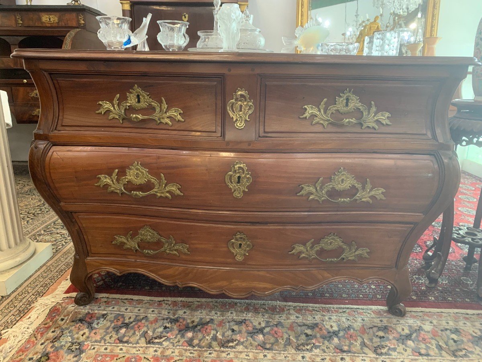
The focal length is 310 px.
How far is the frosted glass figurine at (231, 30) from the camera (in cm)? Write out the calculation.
Endpoints: (229, 3), (229, 51)
Real span ≈ 17.3 cm
Apparent span = 51 - 3 = 48 px
Distance from the camera = focal length × real span / apparent span = 310 × 17.3 / 48 = 111.7 cm
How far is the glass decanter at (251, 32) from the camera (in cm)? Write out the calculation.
Endpoints: (247, 7), (240, 49)
Real span ≈ 17.9 cm
Apparent span = √((247 - 240)² + (49 - 7)²) = 43 px
Distance from the camera = focal length × real span / apparent span = 310 × 17.9 / 43 = 129.0 cm
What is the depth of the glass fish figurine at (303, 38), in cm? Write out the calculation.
Endpoints: (282, 37), (327, 37)
Real span ≈ 19.0 cm
Apparent span = 327 - 282 = 45 px
Distance from the camera = focal length × real span / apparent span = 310 × 19.0 / 45 = 130.9 cm
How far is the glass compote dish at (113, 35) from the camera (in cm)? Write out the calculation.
Endpoints: (97, 33), (131, 33)
Real span ≈ 12.2 cm
Apparent span = 131 - 97 = 34 px
Distance from the camera = focal length × real span / apparent span = 310 × 12.2 / 34 = 111.2 cm
